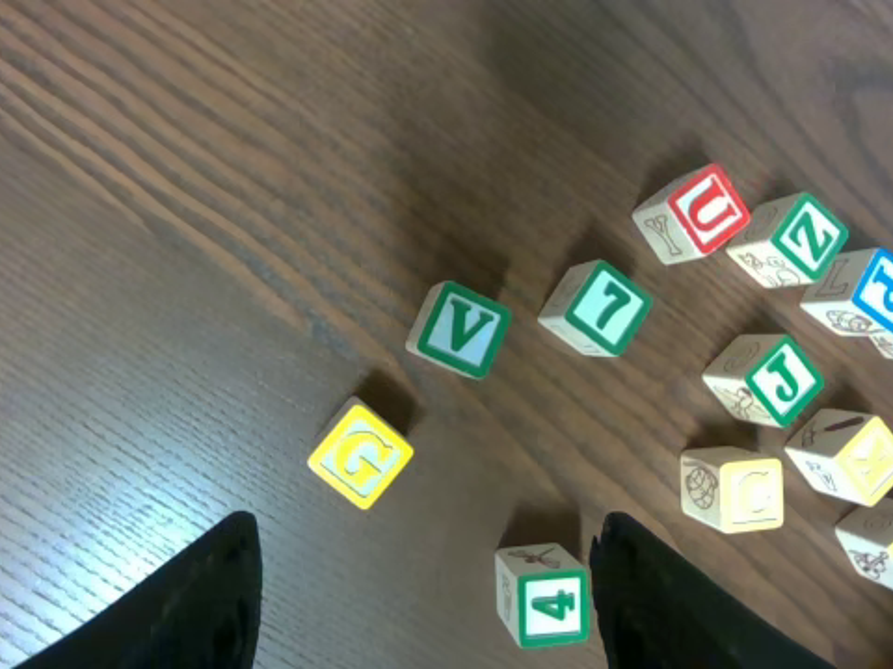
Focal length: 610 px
Operator: Along the image's horizontal, which way should someone push the yellow cube at pixel 363,454 to move it toward the green-edged cube at pixel 598,307, left or right?
Robot: right
Operator: Would choosing the yellow cube at pixel 363,454 be an error if the request was for whichever of the yellow cube at pixel 363,454 and the green-edged cube at pixel 598,307 is further right in the image?
Robot: yes
Operator: Suppose the image is mirrored top-to-bottom; is the yellow cube at pixel 363,454 then positioned lower in it than the green-edged cube at pixel 598,307?
Robot: no
